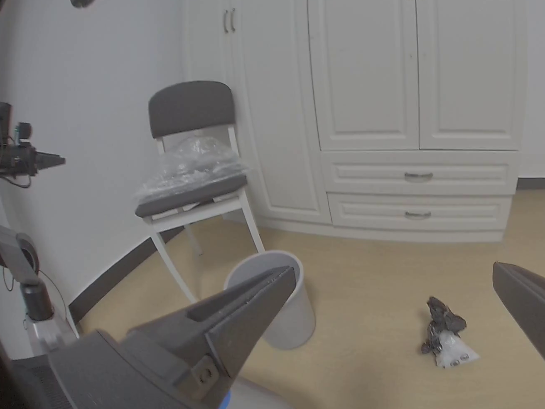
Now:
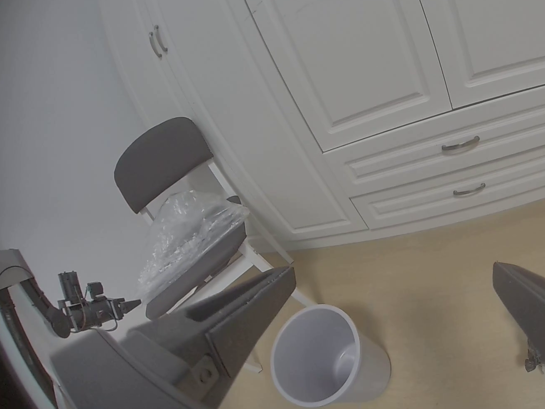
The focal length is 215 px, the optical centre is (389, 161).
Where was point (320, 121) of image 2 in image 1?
[327, 128]
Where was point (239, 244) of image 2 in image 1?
[238, 187]
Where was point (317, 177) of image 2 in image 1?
[308, 168]
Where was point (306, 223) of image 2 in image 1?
[284, 204]
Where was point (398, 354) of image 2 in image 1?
[324, 320]
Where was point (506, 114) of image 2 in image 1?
[456, 163]
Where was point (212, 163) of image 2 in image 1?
[231, 128]
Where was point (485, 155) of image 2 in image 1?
[435, 189]
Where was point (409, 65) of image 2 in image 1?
[399, 111]
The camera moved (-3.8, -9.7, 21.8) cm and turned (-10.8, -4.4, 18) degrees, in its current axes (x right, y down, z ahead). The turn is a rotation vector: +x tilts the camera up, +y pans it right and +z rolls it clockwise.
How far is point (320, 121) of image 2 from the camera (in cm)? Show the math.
In image 1: (327, 128)
Lens distortion: small
With the camera's turn undone = (327, 128) rotated by (10.8, 4.4, -18) degrees = (329, 106)
Parallax in y = 106 - 121 = -15 px
Pixels from centre = 106 - 161 = -55 px
Depth = (focal length * move down - pixels from centre * move ahead) / parallax = (215 * (-9.7) - (-55) * 21.8) / (-15) = (-2085.5 - (-1199)) / (-15) = -886.5 / (-15) = 59.1 cm
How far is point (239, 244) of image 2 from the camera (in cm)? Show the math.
In image 1: (238, 187)
Lens distortion: too large to triangulate
Depth by eye ≈ 42.5 cm
